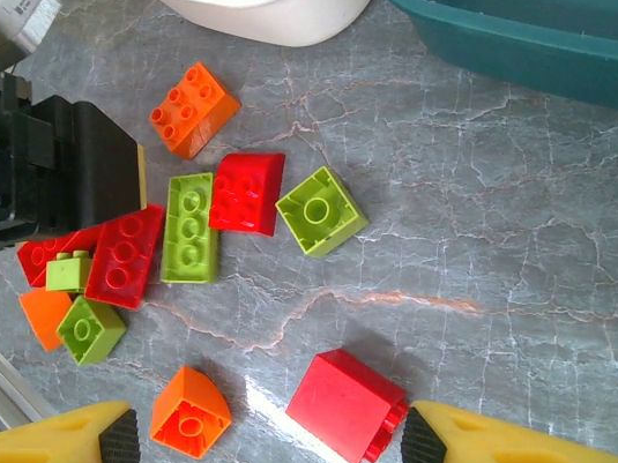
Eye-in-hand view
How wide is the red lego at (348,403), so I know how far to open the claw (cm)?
4.5 cm
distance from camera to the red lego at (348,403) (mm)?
190 mm
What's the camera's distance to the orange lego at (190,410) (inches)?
9.4 in
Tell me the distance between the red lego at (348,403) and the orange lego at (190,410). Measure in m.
0.092 m
